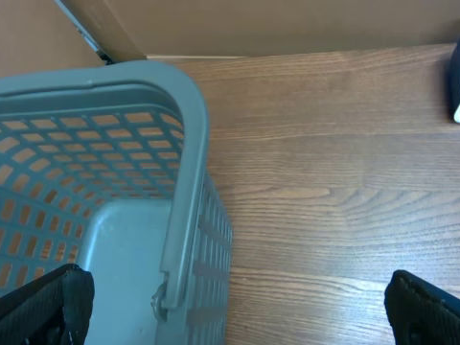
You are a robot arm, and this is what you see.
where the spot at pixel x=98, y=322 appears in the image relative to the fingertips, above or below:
Below.
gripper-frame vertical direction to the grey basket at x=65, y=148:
Down.
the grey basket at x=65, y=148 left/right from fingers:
7.5 in left.
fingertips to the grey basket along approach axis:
10.0 in.
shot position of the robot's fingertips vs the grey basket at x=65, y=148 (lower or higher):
Lower.
